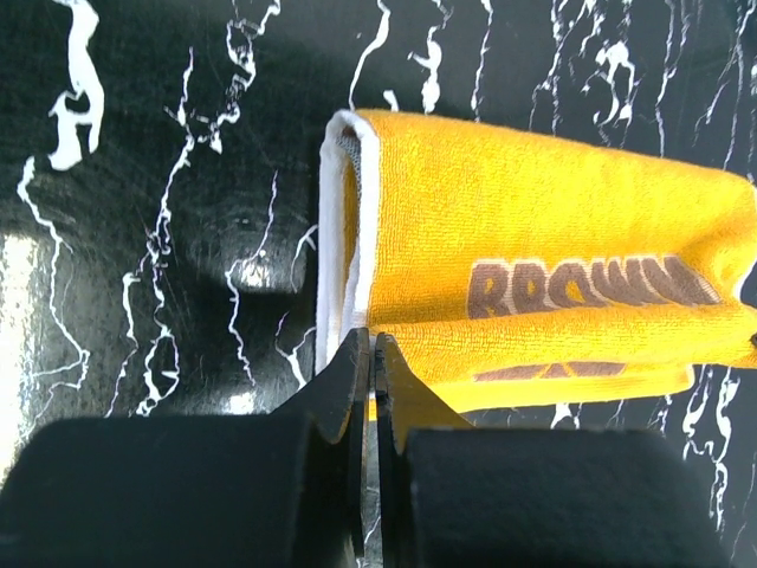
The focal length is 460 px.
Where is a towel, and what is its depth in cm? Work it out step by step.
Pixel: (537, 269)
Edge pixels: (535, 404), (541, 134)
Apparent span = √((541 - 535)² + (404 - 134)²) = 270 px
True span ≈ 12.4 cm
Distance from the camera = focal length × true span / apparent span = 460 × 12.4 / 270 = 21.1 cm
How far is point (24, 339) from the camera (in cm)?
14.4
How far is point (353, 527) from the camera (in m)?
0.070
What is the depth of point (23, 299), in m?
0.143
